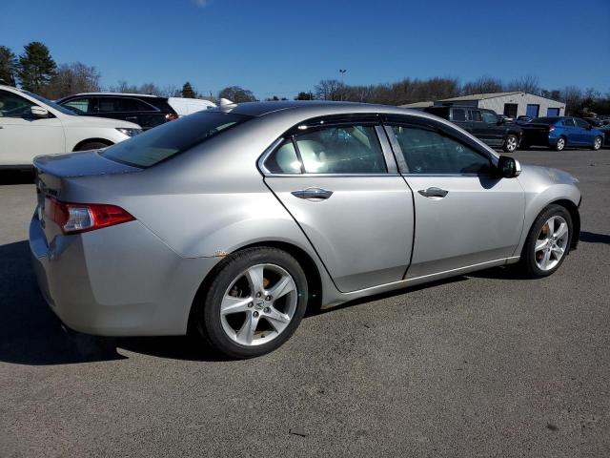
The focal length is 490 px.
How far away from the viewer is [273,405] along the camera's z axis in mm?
2531

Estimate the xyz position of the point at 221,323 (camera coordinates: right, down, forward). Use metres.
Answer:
(-0.48, 0.55, 2.81)

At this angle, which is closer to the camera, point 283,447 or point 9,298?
point 283,447

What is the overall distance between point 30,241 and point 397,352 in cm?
238

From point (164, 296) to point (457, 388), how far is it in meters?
1.70

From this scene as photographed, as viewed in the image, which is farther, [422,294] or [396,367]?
[422,294]

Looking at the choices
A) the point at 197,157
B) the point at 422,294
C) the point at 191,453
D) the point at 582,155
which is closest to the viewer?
the point at 191,453

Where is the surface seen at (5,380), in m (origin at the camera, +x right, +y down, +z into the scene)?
(-1.66, 0.84, 2.69)

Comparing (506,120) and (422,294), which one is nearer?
(422,294)

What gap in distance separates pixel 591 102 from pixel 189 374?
9055cm

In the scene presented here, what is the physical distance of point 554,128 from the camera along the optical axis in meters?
21.7

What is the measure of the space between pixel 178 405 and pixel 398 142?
88.9 inches

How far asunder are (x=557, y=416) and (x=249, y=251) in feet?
6.01

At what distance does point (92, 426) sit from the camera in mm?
2332

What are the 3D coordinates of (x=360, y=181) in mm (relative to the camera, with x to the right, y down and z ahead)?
(370, -313, 3221)

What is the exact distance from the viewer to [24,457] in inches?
83.2

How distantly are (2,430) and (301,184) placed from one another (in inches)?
78.2

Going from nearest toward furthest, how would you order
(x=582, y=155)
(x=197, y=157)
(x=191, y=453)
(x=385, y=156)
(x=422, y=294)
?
(x=191, y=453), (x=197, y=157), (x=385, y=156), (x=422, y=294), (x=582, y=155)

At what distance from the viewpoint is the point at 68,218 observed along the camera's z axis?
2.51 m

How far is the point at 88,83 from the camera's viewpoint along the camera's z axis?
5469cm

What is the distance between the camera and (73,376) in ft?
9.03

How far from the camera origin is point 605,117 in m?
68.4

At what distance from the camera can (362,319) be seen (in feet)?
11.7
